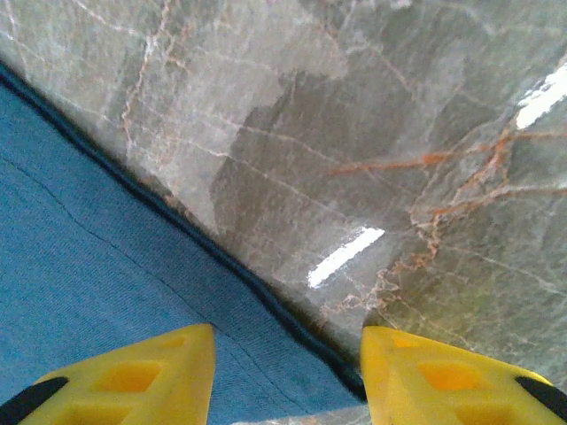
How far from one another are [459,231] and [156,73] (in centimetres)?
6.5

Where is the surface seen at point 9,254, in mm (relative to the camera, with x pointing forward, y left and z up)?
(99, 80, -13)

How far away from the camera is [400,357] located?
71 millimetres

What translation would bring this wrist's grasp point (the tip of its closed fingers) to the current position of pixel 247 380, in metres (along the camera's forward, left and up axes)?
(0.009, 0.012, -0.016)

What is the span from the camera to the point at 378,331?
0.08 m

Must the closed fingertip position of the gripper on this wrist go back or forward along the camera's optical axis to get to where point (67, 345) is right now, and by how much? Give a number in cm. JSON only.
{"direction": "forward", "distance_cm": 2.4}

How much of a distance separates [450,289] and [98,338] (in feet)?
0.34

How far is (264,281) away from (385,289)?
0.03 meters

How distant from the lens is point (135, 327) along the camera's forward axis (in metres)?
0.10

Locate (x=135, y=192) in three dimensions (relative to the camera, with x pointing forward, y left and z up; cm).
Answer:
(8.2, 3.6, 0.4)

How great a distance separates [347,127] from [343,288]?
4.0 centimetres

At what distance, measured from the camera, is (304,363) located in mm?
94

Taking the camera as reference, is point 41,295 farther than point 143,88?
Yes

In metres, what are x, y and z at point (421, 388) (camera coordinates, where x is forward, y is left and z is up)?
(0.061, -0.024, -0.032)

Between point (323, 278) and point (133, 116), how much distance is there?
5.5 centimetres

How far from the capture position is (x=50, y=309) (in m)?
0.11

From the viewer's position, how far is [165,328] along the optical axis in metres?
0.10

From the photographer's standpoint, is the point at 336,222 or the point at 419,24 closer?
the point at 419,24

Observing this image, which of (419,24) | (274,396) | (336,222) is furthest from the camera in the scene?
(274,396)

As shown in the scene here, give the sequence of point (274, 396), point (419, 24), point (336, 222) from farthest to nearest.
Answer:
point (274, 396)
point (336, 222)
point (419, 24)

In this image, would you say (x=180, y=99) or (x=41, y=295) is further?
(x=41, y=295)

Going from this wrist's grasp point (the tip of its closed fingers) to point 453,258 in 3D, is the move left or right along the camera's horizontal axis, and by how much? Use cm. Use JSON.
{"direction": "right", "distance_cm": 3.4}

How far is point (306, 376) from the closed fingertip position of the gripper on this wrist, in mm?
13

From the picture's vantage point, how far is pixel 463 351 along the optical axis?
7.3 centimetres

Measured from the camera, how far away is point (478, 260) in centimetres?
6.9

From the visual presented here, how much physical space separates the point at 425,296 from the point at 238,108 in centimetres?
5.7

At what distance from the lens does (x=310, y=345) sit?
94 millimetres
